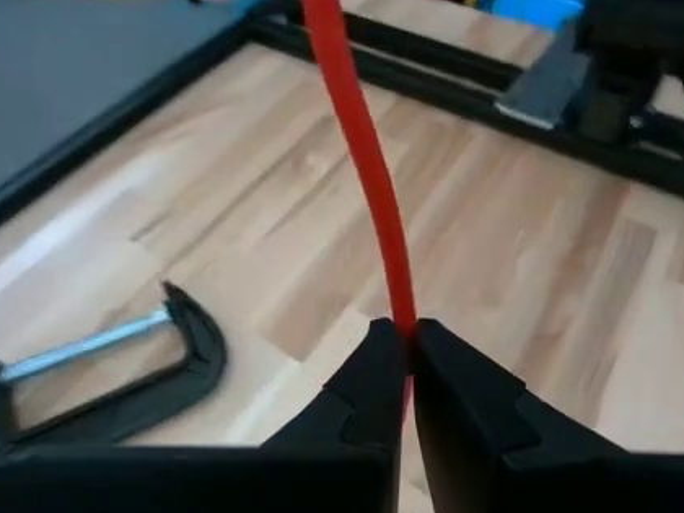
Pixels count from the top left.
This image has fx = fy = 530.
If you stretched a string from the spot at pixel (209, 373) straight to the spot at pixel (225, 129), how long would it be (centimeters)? About 24.7 centimeters
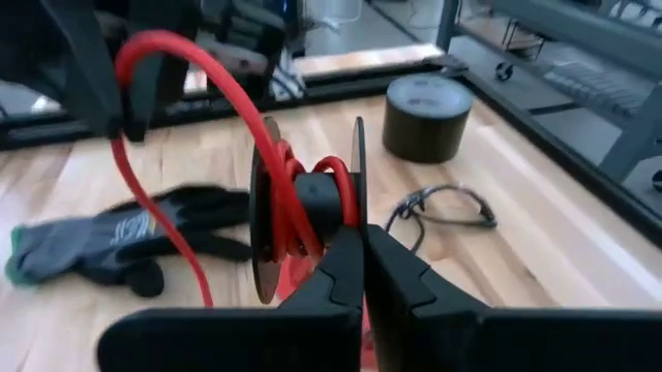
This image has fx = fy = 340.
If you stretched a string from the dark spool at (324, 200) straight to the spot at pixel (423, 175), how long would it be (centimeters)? About 33.6 centimeters
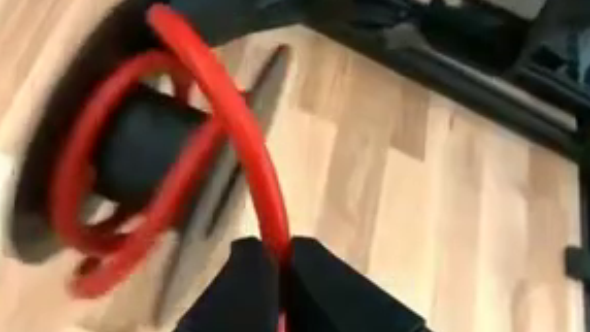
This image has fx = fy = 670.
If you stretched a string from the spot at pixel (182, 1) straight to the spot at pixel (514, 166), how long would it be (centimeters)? About 48.5 centimeters
